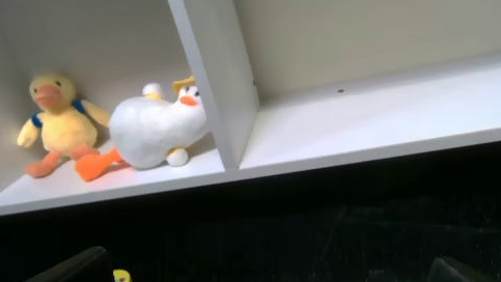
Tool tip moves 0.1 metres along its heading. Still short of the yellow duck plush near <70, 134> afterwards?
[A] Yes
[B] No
[A]
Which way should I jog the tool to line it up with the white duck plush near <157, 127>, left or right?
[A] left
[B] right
[A]
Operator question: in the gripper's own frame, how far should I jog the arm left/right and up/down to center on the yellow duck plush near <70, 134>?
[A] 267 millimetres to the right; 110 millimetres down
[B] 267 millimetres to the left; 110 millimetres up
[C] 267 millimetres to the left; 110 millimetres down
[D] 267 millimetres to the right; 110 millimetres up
[C]
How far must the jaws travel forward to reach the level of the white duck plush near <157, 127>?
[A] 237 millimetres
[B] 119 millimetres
[A]
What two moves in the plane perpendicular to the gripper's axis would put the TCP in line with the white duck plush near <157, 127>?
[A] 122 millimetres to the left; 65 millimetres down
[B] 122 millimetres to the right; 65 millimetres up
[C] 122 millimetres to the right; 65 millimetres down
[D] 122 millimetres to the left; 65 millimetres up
[A]
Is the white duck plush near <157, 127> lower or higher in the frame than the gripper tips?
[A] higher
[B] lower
[A]
